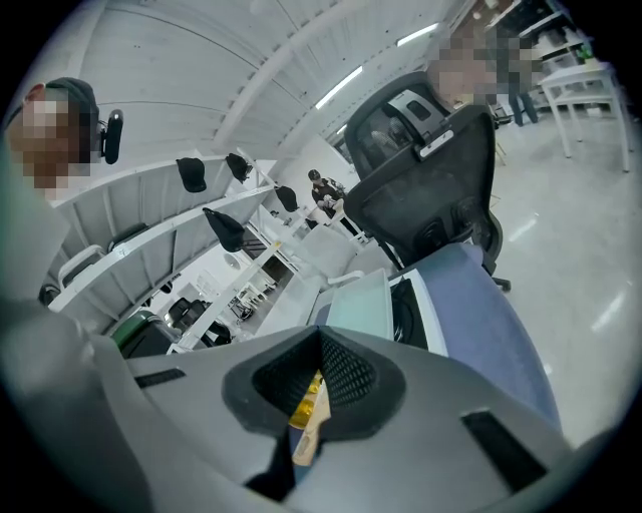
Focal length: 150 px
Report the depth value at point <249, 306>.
343 centimetres.
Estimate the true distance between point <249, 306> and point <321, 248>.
314 centimetres.
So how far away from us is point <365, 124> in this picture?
28 centimetres.
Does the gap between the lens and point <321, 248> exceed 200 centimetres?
Nope.
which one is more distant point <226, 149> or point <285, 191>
Point <226, 149>.
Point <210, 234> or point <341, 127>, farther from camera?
Point <341, 127>.
